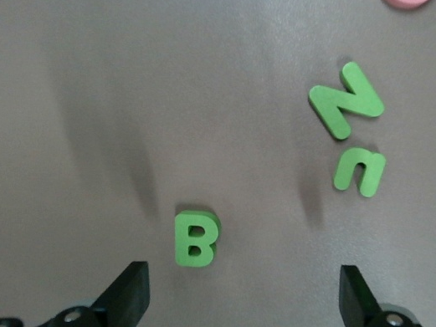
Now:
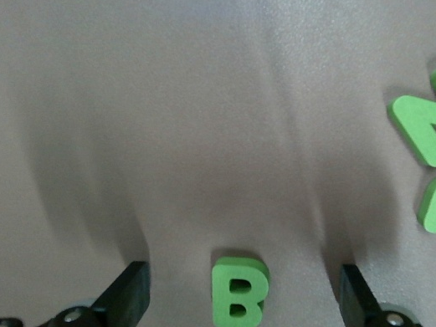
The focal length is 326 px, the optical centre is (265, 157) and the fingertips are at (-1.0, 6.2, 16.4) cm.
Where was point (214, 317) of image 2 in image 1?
[176, 256]
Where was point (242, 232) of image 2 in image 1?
[200, 190]
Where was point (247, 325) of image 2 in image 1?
[201, 263]
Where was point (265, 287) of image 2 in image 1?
[215, 231]
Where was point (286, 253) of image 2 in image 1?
[233, 206]
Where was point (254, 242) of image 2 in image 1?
[209, 198]
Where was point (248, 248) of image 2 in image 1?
[204, 203]
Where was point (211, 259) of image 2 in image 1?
[175, 211]
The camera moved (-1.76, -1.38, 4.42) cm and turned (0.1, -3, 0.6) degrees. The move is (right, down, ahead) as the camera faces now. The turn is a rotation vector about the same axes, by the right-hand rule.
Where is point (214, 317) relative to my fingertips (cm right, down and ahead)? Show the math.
Match in image 1: (176, 256)
Lens distortion: small
With the camera's turn undone = (176, 256) rotated by (-0.1, 3, -0.6) degrees = (195, 256)
Disparity in y = 256 - 317 = -61 px
Pixels from centre = 256 - 157 = 99 px
Depth = (focal length * move down - pixels from centre * move ahead) / disparity = (326 * (-1.38) - 99 * 4.42) / (-61) = (-449.88 - 437.58) / (-61) = -887.46 / (-61) = 14.5 cm
Right of the camera = (x - centre x) * depth / focal length = (214 - 265) * 14.5 / 326 = -2.3 cm
Down from the camera = (y - centre y) * depth / focal length = (317 - 157) * 14.5 / 326 = 7.1 cm
From the fingertips = (right, down, depth) - fingertips = (-2.3, 7.1, 14.5) - (-1.0, 6.2, 16.4) = (-1.3, 0.9, -1.9) cm
Is that point where the fingertips would close? yes
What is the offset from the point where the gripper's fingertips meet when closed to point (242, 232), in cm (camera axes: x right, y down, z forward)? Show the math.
Match in image 1: (200, 190)
Lens distortion: small
With the camera's turn undone = (200, 190) rotated by (-0.1, 3, -0.6) degrees = (218, 191)
Disparity in y = 191 - 232 = -41 px
Pixels from centre = 191 - 157 = 34 px
Depth = (focal length * move down - pixels from centre * move ahead) / disparity = (326 * (-1.38) - 34 * 4.42) / (-41) = (-449.88 - 150.28) / (-41) = -600.16 / (-41) = 14.6 cm
Right of the camera = (x - centre x) * depth / focal length = (242 - 265) * 14.6 / 326 = -1.0 cm
Down from the camera = (y - centre y) * depth / focal length = (232 - 157) * 14.6 / 326 = 3.4 cm
From the fingertips = (right, down, depth) - fingertips = (-1.0, 3.4, 14.6) - (-1.0, 6.2, 16.4) = (0.0, -2.8, -1.8) cm
Is that point where the fingertips would close? no
